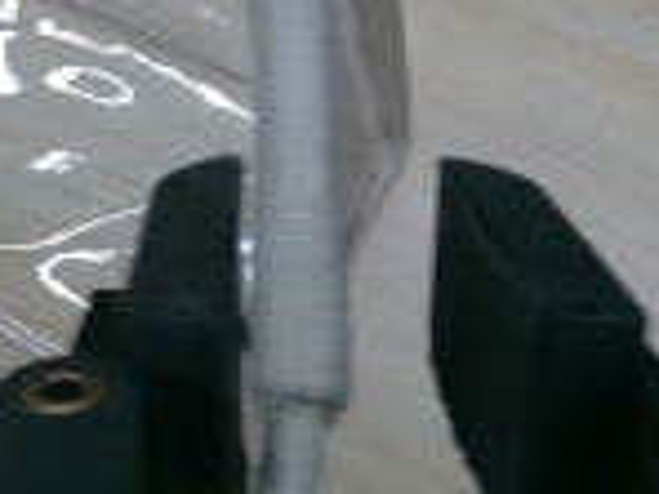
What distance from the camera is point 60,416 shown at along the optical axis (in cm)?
7.1

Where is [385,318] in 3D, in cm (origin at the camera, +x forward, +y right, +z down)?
(26.5, 1.4, 1.9)

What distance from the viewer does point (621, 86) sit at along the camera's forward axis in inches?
11.53

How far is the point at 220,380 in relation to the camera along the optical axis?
79 mm

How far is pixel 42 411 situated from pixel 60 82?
0.228 meters

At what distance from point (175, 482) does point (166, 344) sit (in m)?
0.012

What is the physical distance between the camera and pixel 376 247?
0.271 m

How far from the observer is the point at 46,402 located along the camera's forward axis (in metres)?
0.073

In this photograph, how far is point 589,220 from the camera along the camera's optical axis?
0.910 ft

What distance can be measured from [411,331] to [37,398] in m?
0.196

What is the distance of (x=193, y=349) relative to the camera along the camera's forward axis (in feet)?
0.255

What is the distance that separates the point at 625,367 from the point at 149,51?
23.3cm

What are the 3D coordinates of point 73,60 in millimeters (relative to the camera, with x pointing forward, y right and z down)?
(285, -78, -57)

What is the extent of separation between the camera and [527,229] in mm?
92

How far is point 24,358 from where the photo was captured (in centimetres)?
25.4

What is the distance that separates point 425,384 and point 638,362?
0.182 m

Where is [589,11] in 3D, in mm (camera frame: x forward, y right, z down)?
(301, 80, -73)

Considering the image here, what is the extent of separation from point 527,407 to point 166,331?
0.097 feet
